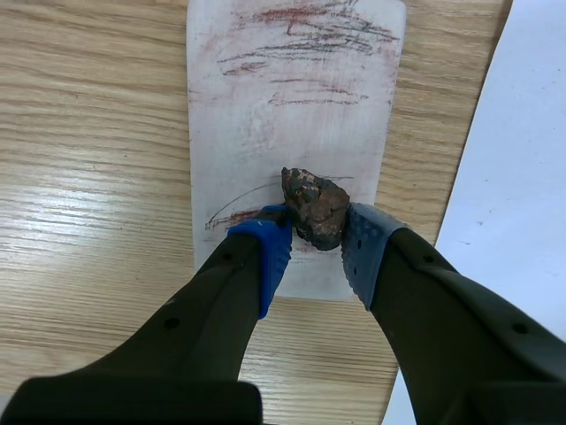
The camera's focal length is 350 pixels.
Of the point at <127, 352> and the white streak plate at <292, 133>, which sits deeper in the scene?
The white streak plate at <292, 133> is further.

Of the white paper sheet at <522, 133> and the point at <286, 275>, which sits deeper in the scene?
The point at <286, 275> is further.

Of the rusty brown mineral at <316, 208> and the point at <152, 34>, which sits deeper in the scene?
The rusty brown mineral at <316, 208> is further.

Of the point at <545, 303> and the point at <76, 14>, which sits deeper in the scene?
The point at <545, 303> is further.

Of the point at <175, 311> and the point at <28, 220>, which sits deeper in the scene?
The point at <28, 220> is further.

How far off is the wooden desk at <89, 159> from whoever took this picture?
0.123 m, roughly.

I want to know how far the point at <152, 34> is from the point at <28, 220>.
I'd say 0.087 m.

